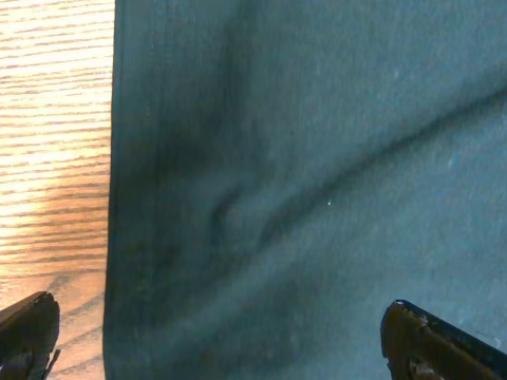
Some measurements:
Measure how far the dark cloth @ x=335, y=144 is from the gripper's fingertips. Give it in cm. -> 9.2 cm
